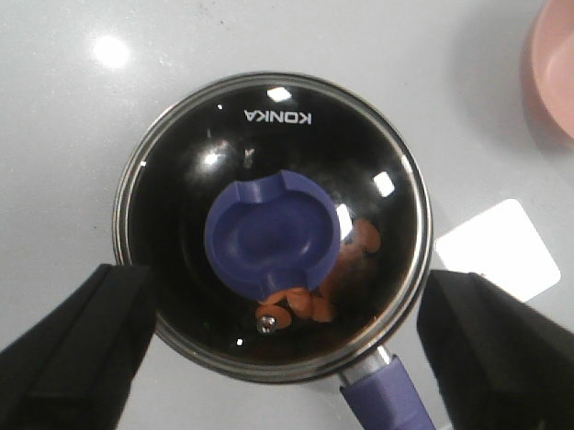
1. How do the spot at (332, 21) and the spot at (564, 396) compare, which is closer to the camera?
spot at (564, 396)
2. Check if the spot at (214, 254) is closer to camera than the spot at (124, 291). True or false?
False.
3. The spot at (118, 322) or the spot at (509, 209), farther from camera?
spot at (509, 209)
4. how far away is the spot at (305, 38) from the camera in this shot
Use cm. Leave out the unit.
34.1
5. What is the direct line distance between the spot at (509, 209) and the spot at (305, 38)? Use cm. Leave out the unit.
20.1
